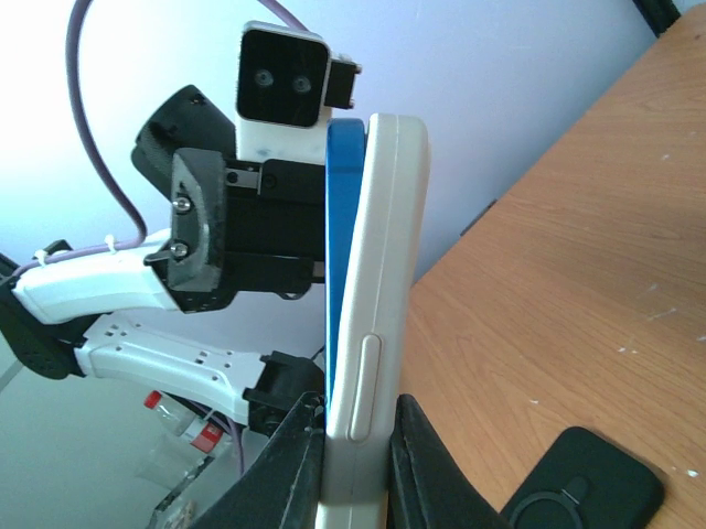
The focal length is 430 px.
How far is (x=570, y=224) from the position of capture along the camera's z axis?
501mm

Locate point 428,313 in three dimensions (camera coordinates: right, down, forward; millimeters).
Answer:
(107, 72, 607)

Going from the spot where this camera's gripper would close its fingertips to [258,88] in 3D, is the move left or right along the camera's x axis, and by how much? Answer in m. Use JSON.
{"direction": "left", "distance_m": 0.046}

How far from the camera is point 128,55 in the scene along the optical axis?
0.609m

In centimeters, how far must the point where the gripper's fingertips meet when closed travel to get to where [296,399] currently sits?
36.1

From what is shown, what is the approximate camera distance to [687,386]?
0.946ft

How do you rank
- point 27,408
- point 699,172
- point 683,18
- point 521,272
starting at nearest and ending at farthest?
1. point 699,172
2. point 521,272
3. point 683,18
4. point 27,408

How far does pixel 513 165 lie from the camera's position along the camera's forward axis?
2.443 ft

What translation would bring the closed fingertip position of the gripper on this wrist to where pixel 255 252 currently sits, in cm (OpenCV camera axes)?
(-5.2, -3.7, 12.8)

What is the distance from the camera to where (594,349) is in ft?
1.189

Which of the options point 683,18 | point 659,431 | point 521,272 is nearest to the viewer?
point 659,431

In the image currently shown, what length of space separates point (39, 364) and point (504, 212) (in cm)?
61.4

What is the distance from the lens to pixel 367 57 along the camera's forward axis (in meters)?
0.668

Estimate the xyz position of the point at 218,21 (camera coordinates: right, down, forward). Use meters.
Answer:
(-0.191, -0.345, 0.612)

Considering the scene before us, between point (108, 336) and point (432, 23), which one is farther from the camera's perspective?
point (432, 23)

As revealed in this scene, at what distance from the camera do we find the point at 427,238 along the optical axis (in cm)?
76.6

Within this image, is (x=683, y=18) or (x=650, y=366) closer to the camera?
(x=650, y=366)

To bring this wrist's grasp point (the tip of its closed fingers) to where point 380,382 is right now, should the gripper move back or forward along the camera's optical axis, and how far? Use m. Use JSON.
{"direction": "back", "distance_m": 0.023}

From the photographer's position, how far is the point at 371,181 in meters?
0.077

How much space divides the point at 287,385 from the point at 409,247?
40.0 centimetres

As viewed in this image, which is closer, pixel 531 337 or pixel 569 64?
pixel 531 337

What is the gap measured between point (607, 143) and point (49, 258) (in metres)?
0.661

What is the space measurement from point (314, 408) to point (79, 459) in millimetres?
975

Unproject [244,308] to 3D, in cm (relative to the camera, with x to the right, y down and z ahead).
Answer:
(-19.1, 8.1, 76.3)

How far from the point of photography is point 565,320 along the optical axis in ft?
1.345

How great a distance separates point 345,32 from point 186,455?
83.0 cm

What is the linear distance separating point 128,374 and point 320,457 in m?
0.459
